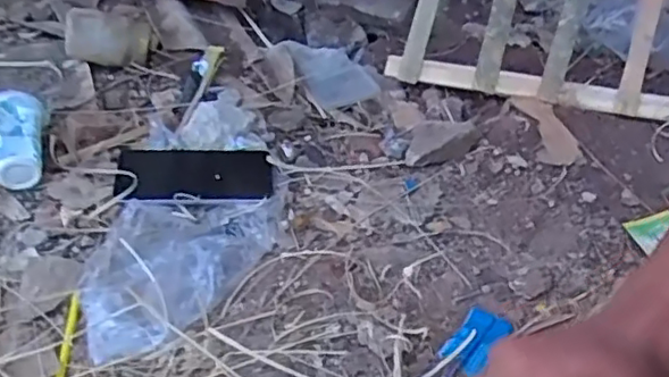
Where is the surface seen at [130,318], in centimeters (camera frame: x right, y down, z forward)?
(-16.6, 10.5, 53.9)

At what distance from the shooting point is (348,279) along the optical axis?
1.978 feet

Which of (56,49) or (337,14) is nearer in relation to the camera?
(56,49)

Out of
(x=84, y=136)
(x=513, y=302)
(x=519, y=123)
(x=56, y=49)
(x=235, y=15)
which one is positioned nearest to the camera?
(x=513, y=302)

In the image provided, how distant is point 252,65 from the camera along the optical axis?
906 millimetres

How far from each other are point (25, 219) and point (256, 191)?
0.748 ft

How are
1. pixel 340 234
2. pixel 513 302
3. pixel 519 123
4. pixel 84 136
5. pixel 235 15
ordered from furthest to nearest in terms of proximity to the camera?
pixel 235 15
pixel 519 123
pixel 84 136
pixel 340 234
pixel 513 302

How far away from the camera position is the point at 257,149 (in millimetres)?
741

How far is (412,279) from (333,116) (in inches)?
11.62

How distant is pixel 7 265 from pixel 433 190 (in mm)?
420

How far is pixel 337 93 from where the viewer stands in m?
0.875

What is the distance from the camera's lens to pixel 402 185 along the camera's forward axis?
705mm

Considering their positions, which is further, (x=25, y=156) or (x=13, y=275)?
(x=25, y=156)

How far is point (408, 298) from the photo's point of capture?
0.588 m

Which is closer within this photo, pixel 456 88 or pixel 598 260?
pixel 598 260

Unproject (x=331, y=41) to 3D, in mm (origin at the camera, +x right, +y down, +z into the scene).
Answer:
(-5, -235, 1056)

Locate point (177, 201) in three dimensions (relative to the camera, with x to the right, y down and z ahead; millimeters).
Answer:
(-159, 13, 674)

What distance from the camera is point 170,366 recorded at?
52.0 cm

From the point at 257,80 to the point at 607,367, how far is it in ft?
2.174

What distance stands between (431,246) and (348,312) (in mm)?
115

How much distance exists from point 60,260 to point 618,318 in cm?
47.5

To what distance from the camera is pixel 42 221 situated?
64.6cm

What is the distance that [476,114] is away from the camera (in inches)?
32.75
